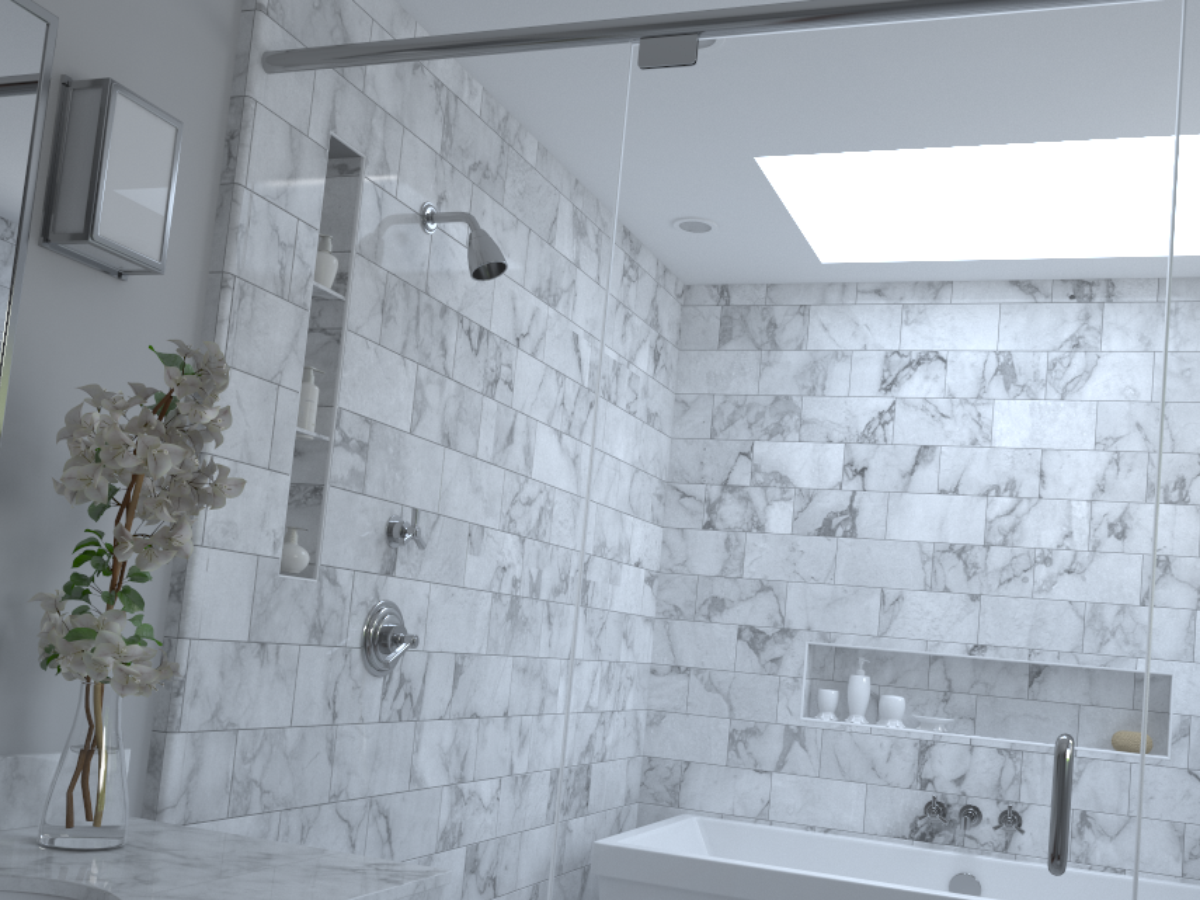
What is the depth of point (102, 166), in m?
1.892
